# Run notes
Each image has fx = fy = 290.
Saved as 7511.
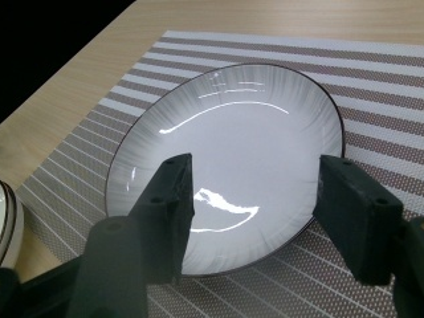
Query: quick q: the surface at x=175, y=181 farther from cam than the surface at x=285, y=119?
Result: no
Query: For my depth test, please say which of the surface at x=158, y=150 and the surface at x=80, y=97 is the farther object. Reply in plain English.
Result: Of the two, the surface at x=158, y=150 and the surface at x=80, y=97, the farther is the surface at x=80, y=97.
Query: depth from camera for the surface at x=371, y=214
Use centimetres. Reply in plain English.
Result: In camera coordinates, the surface at x=371, y=214 has a depth of 6.7 centimetres.
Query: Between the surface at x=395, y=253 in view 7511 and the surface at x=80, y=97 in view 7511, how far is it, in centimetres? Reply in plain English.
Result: The distance separating the surface at x=80, y=97 in view 7511 and the surface at x=395, y=253 in view 7511 is roughly 42.0 centimetres.
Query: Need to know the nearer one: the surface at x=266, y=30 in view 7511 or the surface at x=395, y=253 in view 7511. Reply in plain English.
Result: Between the surface at x=266, y=30 in view 7511 and the surface at x=395, y=253 in view 7511, the one closer to the camera is the surface at x=395, y=253 in view 7511.
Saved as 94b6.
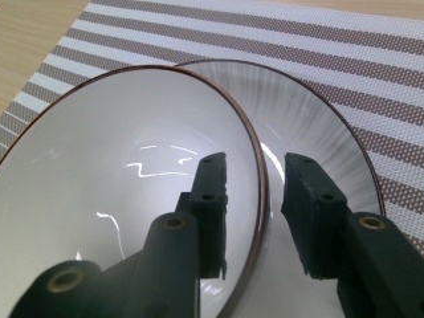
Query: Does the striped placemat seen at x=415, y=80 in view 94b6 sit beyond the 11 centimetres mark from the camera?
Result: yes
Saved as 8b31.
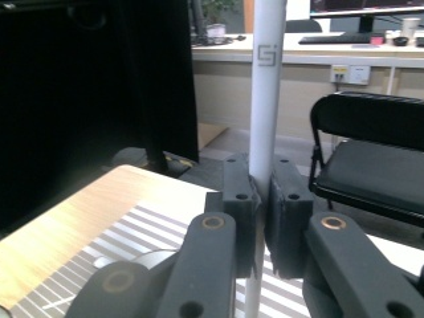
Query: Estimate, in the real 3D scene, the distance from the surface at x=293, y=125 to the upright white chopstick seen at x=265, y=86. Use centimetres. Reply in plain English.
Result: The direct distance between the surface at x=293, y=125 and the upright white chopstick seen at x=265, y=86 works out to 162.8 centimetres.
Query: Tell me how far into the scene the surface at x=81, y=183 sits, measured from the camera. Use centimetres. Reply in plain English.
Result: Looking through the camera, the surface at x=81, y=183 is about 171.6 centimetres away.
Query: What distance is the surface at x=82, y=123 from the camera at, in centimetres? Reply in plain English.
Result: From the lens, the surface at x=82, y=123 is about 162.8 centimetres away.
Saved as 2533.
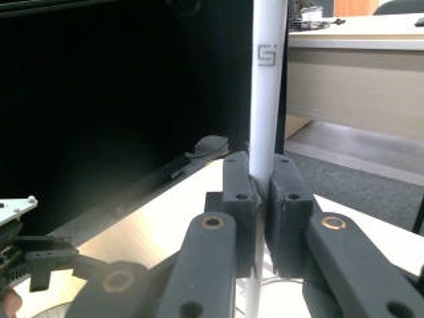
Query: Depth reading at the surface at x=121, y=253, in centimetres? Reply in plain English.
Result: The surface at x=121, y=253 is at a depth of 49.9 centimetres.
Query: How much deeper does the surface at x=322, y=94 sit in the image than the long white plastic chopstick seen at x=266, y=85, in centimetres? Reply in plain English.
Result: The surface at x=322, y=94 is more remote from the camera than the long white plastic chopstick seen at x=266, y=85 by 152.9 centimetres.
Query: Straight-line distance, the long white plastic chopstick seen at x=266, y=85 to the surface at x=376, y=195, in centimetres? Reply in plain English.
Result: Between the long white plastic chopstick seen at x=266, y=85 and the surface at x=376, y=195, the distance is 158.3 centimetres.
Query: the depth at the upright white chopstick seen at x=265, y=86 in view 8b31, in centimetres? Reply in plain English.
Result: Looking through the camera, the upright white chopstick seen at x=265, y=86 in view 8b31 is about 7.7 centimetres away.
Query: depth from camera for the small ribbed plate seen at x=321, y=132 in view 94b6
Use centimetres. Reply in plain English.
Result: The small ribbed plate seen at x=321, y=132 in view 94b6 has a depth from the camera of 13.4 centimetres.
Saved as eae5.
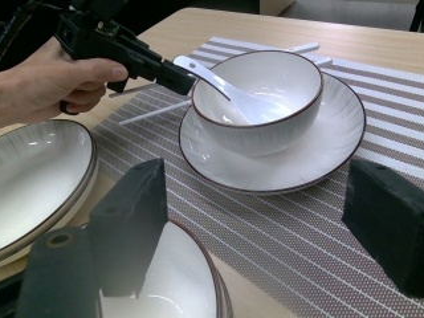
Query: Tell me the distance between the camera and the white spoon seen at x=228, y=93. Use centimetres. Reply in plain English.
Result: From the lens, the white spoon seen at x=228, y=93 is about 27.6 centimetres away.
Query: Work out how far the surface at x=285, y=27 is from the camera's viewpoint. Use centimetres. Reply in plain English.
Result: The surface at x=285, y=27 is at a depth of 46.9 centimetres.
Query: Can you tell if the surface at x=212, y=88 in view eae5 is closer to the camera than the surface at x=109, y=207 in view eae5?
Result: no
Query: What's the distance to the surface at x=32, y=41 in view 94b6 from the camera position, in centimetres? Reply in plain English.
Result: Looking through the camera, the surface at x=32, y=41 in view 94b6 is about 30.8 centimetres away.
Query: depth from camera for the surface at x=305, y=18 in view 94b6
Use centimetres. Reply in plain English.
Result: The photo places the surface at x=305, y=18 in view 94b6 at a depth of 19.8 centimetres.
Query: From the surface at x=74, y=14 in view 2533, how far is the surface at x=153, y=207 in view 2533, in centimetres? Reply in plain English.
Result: Going straight from the surface at x=74, y=14 in view 2533 to the surface at x=153, y=207 in view 2533 covers 94.4 centimetres.
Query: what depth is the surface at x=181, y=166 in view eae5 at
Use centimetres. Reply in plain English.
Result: From the lens, the surface at x=181, y=166 in view eae5 is about 31.0 centimetres away.
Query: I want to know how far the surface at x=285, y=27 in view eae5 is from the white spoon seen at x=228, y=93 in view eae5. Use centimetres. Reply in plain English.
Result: In the real scene, the surface at x=285, y=27 in view eae5 and the white spoon seen at x=228, y=93 in view eae5 are separated by 27.0 centimetres, point to point.
